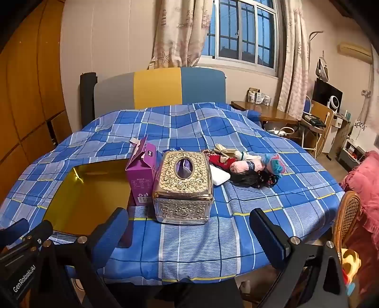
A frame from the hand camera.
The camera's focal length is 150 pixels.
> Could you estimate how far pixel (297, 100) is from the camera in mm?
1231 mm.
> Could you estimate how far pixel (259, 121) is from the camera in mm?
1006 mm.
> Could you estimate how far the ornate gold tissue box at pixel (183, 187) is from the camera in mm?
276 mm.
